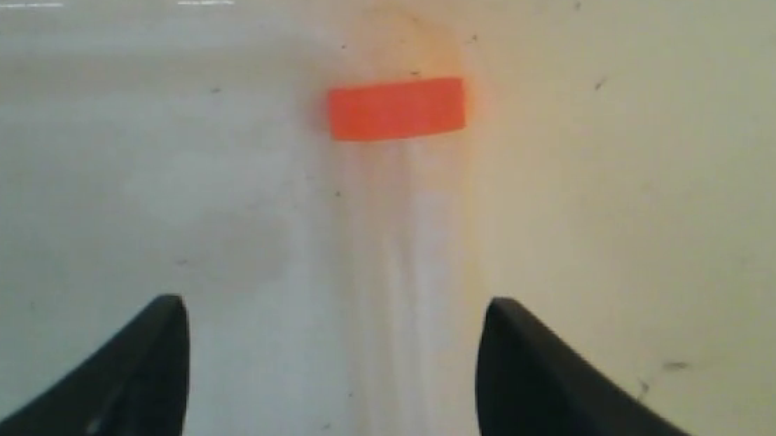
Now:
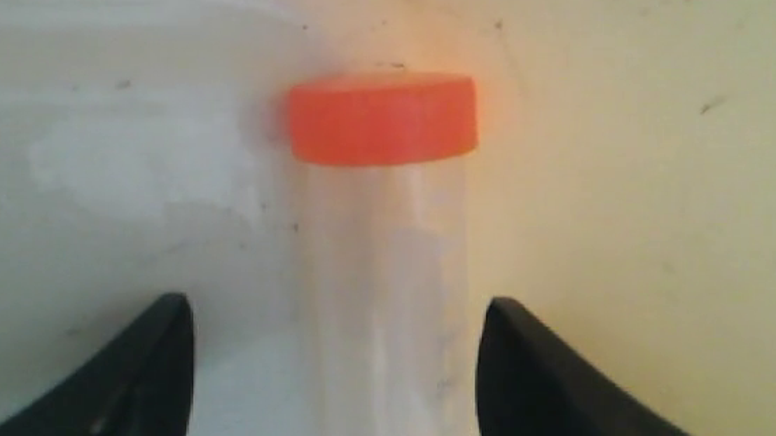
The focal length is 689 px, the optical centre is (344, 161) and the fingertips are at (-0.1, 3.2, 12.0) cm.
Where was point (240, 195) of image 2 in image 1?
[295, 169]
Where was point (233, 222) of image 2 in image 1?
[293, 187]
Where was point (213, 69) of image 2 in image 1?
[278, 81]
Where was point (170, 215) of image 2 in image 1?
[246, 183]
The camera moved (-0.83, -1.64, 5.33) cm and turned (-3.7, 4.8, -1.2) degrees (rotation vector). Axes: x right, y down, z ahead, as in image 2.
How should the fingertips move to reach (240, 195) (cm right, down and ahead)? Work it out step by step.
Match in image 1: (295, 169)
Lens distortion: small
Corrected for the turn = (295, 169) rotated by (3.7, -4.8, 1.2) degrees = (237, 123)
Disparity in y = 123 - 195 = -72 px
Pixels from centre = 123 - 161 = -38 px
Depth = (focal length * move down - pixels from centre * move ahead) / disparity = (689 * (-1.64) - (-38) * 5.33) / (-72) = (-1129.96 - (-202.54)) / (-72) = -927.42 / (-72) = 12.9 cm
Right of the camera = (x - centre x) * depth / focal length = (240 - 344) * 12.9 / 689 = -1.9 cm
Down from the camera = (y - centre y) * depth / focal length = (195 - 161) * 12.9 / 689 = 0.6 cm
Offset = (right, down, depth) - fingertips = (-1.9, 0.6, 12.9) - (-0.1, 3.2, 12.0) = (-1.8, -2.6, 0.9) cm
Between the fingers? no
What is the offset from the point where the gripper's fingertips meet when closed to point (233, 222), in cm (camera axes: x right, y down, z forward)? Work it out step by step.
Match in image 1: (293, 187)
Lens distortion: small
Corrected for the turn = (293, 187) rotated by (3.7, -4.8, 1.2) degrees = (234, 141)
Disparity in y = 141 - 222 = -81 px
Pixels from centre = 141 - 161 = -20 px
Depth = (focal length * move down - pixels from centre * move ahead) / disparity = (689 * (-1.64) - (-20) * 5.33) / (-81) = (-1129.96 - (-106.6)) / (-81) = -1023.36 / (-81) = 12.6 cm
Right of the camera = (x - centre x) * depth / focal length = (233 - 344) * 12.6 / 689 = -2.0 cm
Down from the camera = (y - centre y) * depth / focal length = (222 - 161) * 12.6 / 689 = 1.1 cm
Offset = (right, down, depth) - fingertips = (-2.0, 1.1, 12.6) - (-0.1, 3.2, 12.0) = (-1.9, -2.1, 0.6) cm
Between the fingers? maybe
